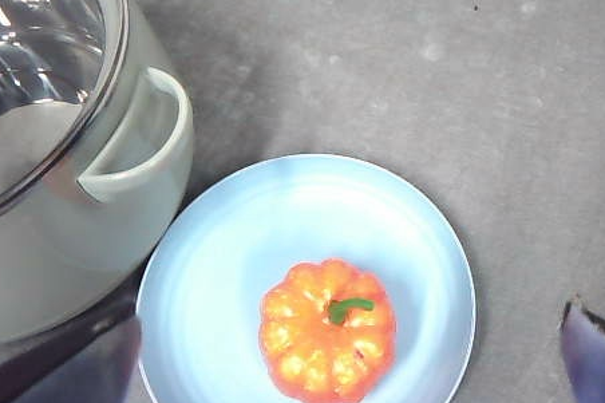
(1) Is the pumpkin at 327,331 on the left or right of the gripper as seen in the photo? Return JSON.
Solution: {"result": "left"}
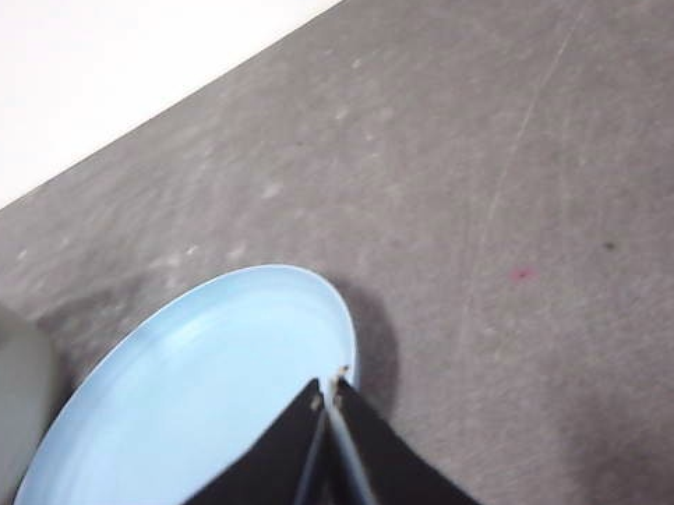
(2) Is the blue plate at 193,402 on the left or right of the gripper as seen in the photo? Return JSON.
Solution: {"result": "left"}
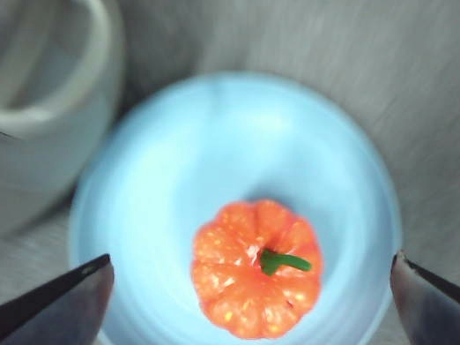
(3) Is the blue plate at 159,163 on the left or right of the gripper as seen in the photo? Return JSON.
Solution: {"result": "left"}
